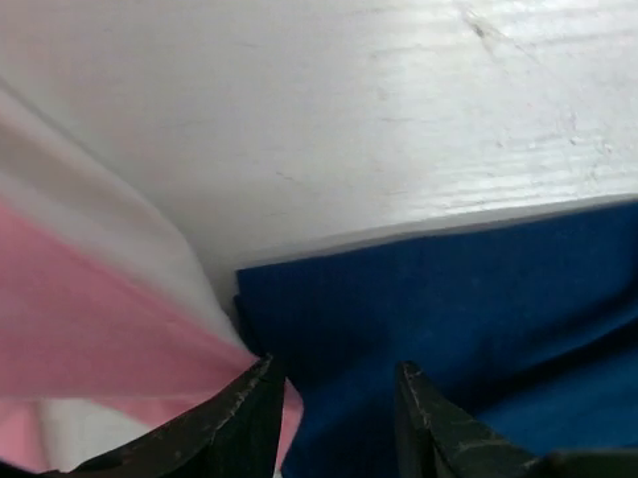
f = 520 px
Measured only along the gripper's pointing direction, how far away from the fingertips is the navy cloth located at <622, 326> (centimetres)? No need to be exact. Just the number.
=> 2
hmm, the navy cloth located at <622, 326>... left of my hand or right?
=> right
